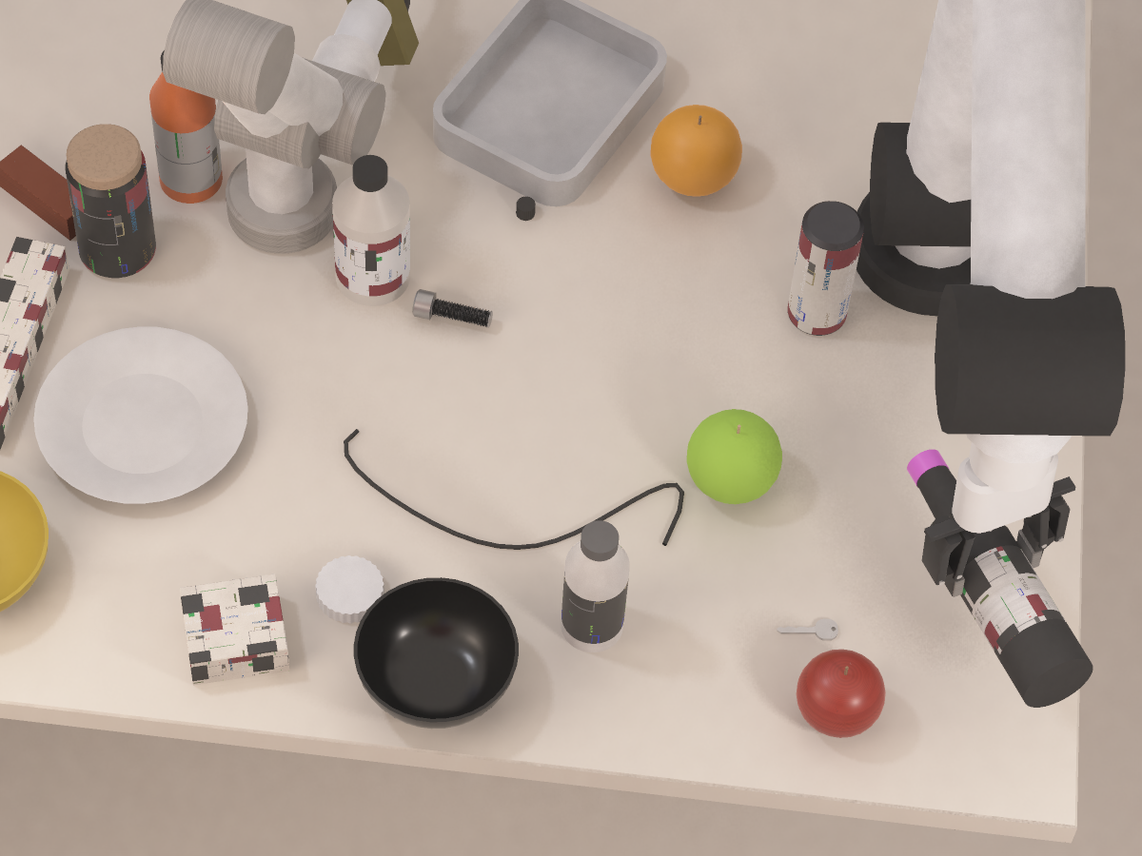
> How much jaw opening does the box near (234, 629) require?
0.08 metres, roughly.
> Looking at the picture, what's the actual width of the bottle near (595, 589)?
That'd be about 0.05 metres.
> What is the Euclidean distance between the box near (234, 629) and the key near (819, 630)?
Somewhere around 0.48 metres.
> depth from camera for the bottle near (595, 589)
Looks like 2.39 metres.
